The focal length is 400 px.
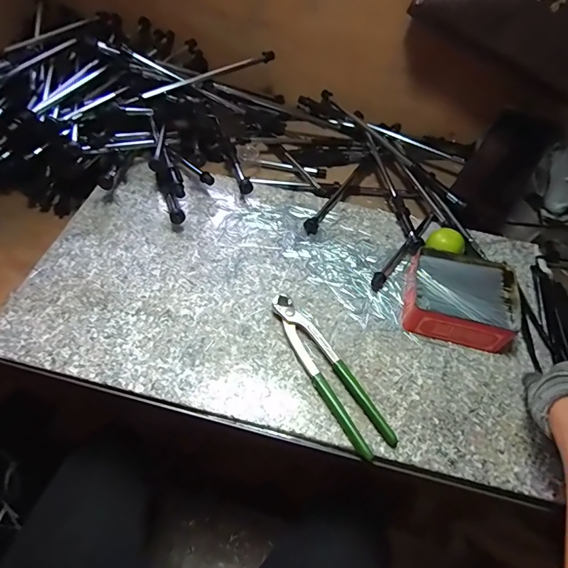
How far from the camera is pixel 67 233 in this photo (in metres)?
0.543

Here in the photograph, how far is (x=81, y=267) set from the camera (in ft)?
1.693

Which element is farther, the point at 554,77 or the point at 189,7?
the point at 189,7

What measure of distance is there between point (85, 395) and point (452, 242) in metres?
1.016

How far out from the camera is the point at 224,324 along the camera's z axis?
0.478 meters

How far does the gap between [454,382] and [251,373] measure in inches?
9.03

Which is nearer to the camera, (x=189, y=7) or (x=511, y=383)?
(x=511, y=383)

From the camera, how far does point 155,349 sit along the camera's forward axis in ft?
1.487

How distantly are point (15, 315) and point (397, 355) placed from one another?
0.449m

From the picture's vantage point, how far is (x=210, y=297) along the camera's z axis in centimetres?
49.9

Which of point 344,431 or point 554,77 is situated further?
point 554,77

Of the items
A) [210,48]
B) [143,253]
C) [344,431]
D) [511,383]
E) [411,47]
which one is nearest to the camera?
[344,431]

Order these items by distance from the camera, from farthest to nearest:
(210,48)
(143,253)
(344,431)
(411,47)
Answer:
(210,48) → (411,47) → (143,253) → (344,431)

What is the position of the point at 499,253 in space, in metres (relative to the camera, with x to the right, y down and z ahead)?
(0.309, -0.044, 0.580)

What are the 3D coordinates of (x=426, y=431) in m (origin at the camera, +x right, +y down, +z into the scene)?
(0.149, 0.154, 0.421)

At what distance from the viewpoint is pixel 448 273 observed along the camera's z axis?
20.07 inches

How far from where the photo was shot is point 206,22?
27.89 inches

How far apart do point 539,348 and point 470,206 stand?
0.779 ft

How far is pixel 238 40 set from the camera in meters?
0.725

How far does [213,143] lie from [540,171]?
1.784 ft

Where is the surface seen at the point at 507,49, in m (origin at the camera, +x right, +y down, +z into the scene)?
(0.288, -0.303, 0.520)

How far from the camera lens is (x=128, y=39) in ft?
2.283

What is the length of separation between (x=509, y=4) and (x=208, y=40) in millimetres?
485
